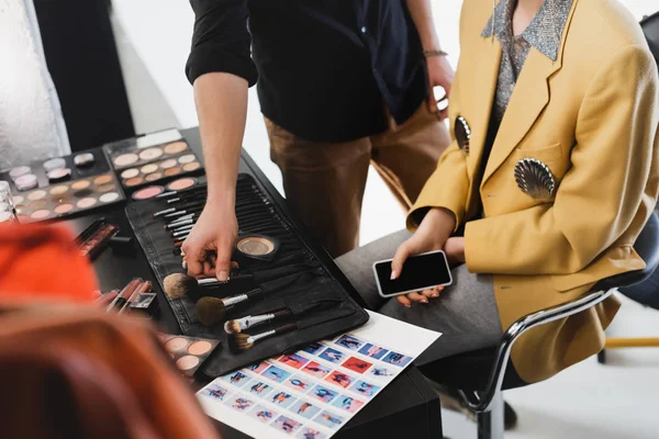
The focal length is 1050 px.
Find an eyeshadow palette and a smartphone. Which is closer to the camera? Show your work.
Eyeshadow palette: at (68, 198), depth ≈ 236.3 cm
Smartphone: at (413, 274), depth ≈ 208.6 cm
Depths: 208.6 < 236.3
Closer to the camera: smartphone
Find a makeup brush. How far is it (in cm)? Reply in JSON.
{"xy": [252, 340], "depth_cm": 175.4}
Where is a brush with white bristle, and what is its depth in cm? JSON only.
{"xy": [255, 321], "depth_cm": 178.9}
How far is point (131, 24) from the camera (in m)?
2.92
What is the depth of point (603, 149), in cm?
186.3
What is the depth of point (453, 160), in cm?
230.9
